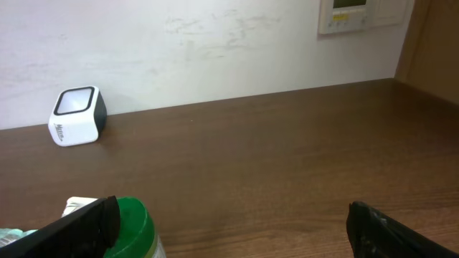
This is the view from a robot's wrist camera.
### to reach the green-lidded jar do the jaws go right?
No

### distance camera the green-lidded jar
[millimetres]
189 millimeters

